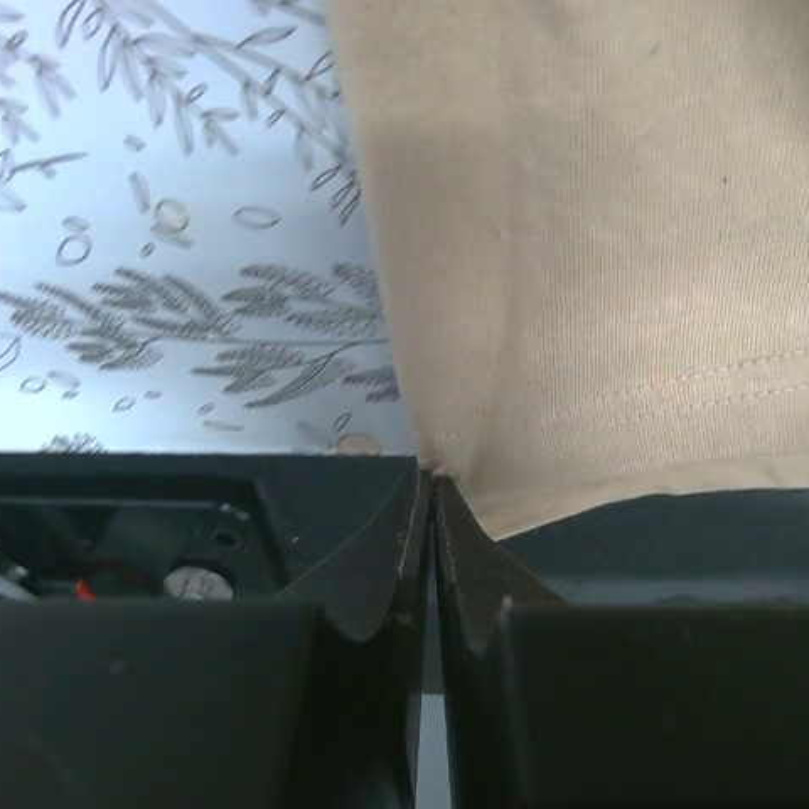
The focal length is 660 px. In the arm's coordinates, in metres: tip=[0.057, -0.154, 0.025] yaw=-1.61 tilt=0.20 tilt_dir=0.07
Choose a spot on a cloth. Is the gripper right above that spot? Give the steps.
Cloth: at (489, 430)
Where the gripper would land: (428, 462)
Gap right in the image ≈ 0.015 m
Gap up in the image ≈ 0.010 m
Image right, in the arm's axes = (cos(yaw), sin(yaw)) = (cos(-1.61), sin(-1.61)) = (-0.039, -0.999)
Image up, in the arm's axes = (-sin(yaw), cos(yaw)) = (0.999, -0.039)
Move = gap right * image right + gap up * image up = 0.015 * (-0.039, -0.999) + 0.010 * (0.999, -0.039) = (0.009, -0.015) m
Goal = tip + move = (0.057, -0.154) + (0.009, -0.015) = (0.066, -0.169) m
Length of the move = sqrt(0.009^2 + (-0.015)^2) = 0.017 m
Lined up (within 0.02 m)? 0.017 < 0.02, so yes
